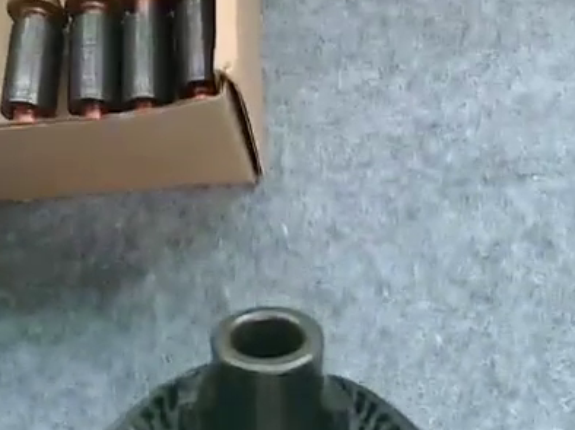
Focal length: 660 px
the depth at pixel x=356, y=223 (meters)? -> Around 0.22 m.
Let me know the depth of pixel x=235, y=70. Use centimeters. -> Around 18 cm.
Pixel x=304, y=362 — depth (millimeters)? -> Around 106 mm.
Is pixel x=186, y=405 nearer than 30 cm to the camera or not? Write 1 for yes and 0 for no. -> 1
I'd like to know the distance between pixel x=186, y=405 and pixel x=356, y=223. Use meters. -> Around 0.12 m.
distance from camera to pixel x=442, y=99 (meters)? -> Around 0.24 m.
